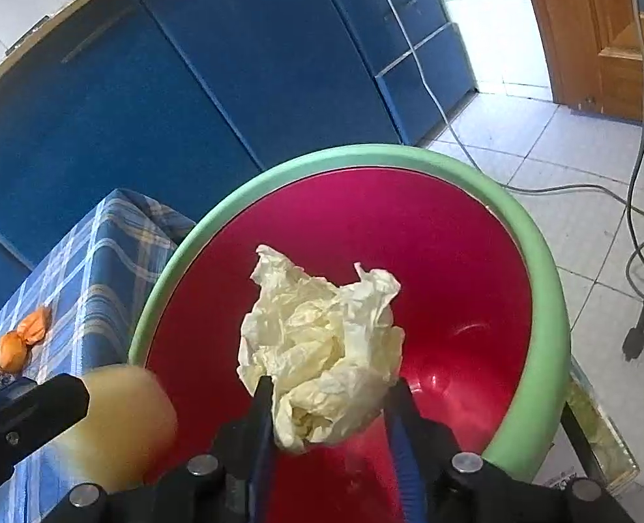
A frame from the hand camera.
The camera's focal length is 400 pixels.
Query: Give me the range from the camera to pixel [91, 46].
Result: 53.4 cm
Query: Pixel [201, 109] vs pixel [158, 297], which is nearer the lens?
Result: pixel [158, 297]
Query: Range to pixel [49, 60]?
Result: 49.6 cm
Query: Length of the straight line joining pixel [259, 344] and pixel [157, 255]?
Result: 27.0 cm
Query: Is pixel [259, 344] less than 5.7 cm away from where the picture was taken? Return a boolean.
Result: false
Query: Relative to pixel [279, 231], how far back does pixel [157, 255] sit?
Result: 7.8 cm
Query: how far pixel [158, 297] from pixel [201, 109]
Result: 56.9 cm
